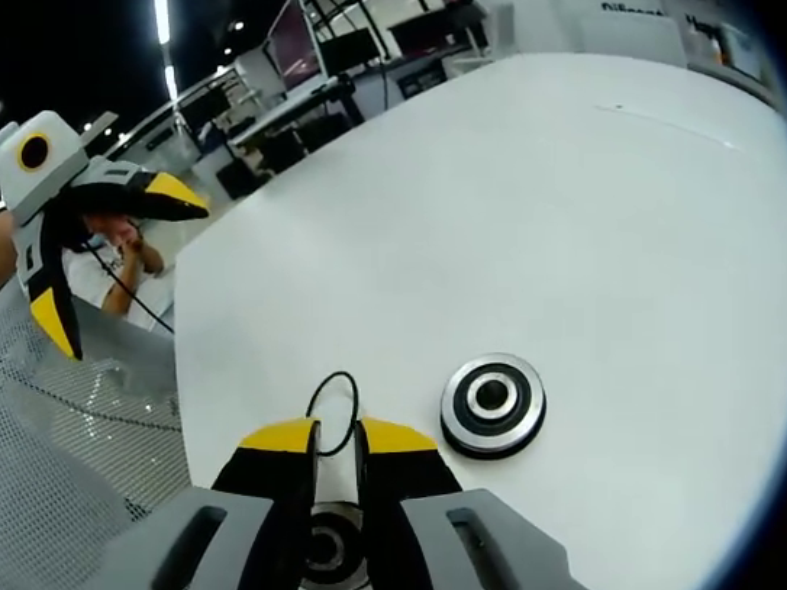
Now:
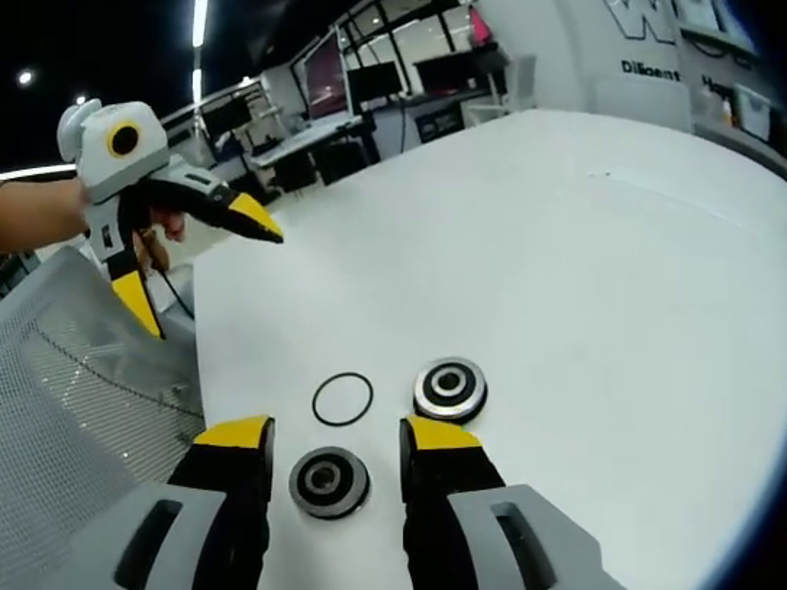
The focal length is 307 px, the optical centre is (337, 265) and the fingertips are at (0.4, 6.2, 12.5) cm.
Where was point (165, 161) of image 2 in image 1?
[85, 164]
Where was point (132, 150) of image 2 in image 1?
[44, 160]
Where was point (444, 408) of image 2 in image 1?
[487, 436]
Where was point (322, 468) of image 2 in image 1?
[322, 535]
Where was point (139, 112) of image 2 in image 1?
[47, 120]
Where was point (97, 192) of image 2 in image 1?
[21, 213]
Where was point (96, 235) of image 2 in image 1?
[22, 258]
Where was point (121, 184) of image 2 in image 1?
[42, 199]
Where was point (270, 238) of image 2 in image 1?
[195, 214]
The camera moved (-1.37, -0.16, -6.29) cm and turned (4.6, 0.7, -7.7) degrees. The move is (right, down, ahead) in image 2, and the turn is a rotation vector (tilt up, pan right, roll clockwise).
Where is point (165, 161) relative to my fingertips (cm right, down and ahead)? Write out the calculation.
Match in image 1: (85, 164)
Lens distortion: too large to triangulate
Depth by eye ≈ 21.4 cm
Right of the camera ≈ -14.1 cm
Down from the camera ≈ -8.6 cm
Offset = (right, down, depth) - fingertips = (-14.1, -8.6, 21.4) - (0.4, 6.2, 12.5) = (-14.5, -14.8, 8.9) cm
Would closing now pinch that exact spot? no
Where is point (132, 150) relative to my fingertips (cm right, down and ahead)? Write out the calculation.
Match in image 1: (44, 160)
Lens distortion: too large to triangulate
Depth by eye ≈ 17.8 cm
Right of the camera ≈ -15.1 cm
Down from the camera ≈ -8.6 cm
Offset = (right, down, depth) - fingertips = (-15.1, -8.6, 17.8) - (0.4, 6.2, 12.5) = (-15.5, -14.8, 5.3) cm
Would closing now pinch that exact spot? no
